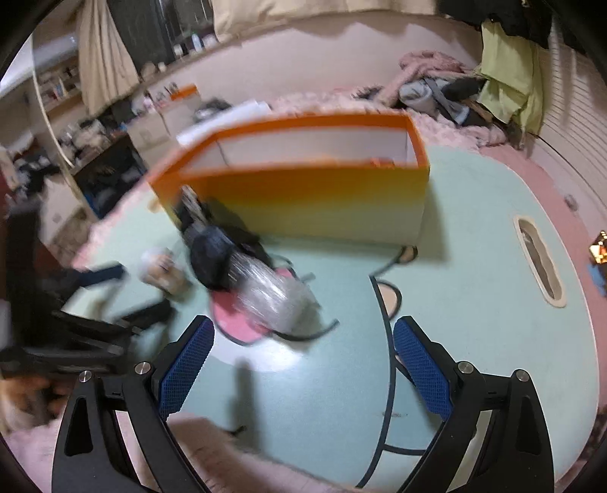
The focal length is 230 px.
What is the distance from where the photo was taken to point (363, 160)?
234mm

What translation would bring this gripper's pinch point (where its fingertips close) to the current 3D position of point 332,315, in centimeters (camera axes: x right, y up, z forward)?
(1.7, 0.0, 0.5)

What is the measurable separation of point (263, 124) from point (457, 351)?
0.921 ft

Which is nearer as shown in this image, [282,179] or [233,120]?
[282,179]

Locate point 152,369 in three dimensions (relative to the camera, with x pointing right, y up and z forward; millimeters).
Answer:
(-53, -41, 64)

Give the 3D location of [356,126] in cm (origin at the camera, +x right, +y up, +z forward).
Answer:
(5.6, 13.2, 21.2)

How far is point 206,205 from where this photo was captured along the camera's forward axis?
0.556 ft

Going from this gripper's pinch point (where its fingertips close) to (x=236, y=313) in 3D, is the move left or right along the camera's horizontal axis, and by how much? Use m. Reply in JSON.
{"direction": "left", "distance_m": 0.044}

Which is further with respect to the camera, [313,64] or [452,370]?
[313,64]

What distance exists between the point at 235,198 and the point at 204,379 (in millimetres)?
129

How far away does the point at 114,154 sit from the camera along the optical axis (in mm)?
1215

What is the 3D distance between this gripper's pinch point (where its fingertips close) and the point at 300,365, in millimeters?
27

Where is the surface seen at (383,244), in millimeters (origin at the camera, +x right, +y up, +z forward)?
(60, 8, 164)

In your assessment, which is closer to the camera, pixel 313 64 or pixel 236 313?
pixel 236 313

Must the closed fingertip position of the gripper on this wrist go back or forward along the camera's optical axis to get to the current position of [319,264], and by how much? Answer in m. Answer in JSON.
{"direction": "forward", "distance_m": 0.033}

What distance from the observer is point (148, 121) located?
1.019m

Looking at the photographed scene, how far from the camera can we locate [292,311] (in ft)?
0.374

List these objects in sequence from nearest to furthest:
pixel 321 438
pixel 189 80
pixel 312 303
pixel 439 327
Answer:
pixel 321 438 < pixel 439 327 < pixel 312 303 < pixel 189 80

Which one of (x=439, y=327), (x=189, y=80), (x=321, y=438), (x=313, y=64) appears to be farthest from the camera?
(x=189, y=80)

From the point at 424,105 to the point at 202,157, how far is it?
2.658 ft

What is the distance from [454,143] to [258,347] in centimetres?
60.5

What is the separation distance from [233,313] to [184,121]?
1.524 metres

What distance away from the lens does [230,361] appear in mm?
124

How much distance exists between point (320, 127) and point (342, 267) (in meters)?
0.160

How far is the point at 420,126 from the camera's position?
0.591m

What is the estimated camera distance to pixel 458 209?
17.5 cm

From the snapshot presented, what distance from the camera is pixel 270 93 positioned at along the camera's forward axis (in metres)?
1.180
